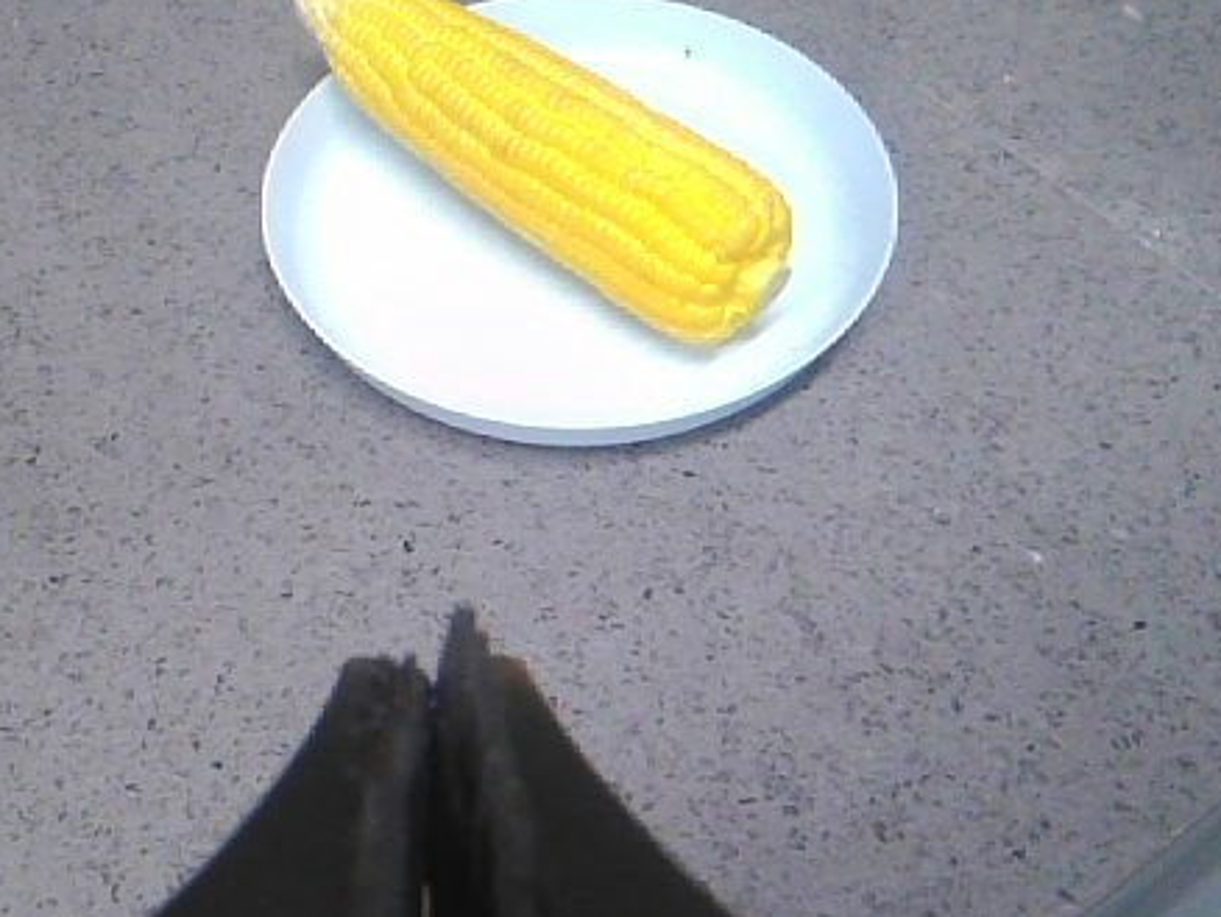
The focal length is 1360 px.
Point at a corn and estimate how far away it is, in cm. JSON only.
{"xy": [645, 207], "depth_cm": 35.7}
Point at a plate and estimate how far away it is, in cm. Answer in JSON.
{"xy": [427, 296], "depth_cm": 39.8}
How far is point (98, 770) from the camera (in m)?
0.317
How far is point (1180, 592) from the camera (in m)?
0.333
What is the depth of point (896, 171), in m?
0.427
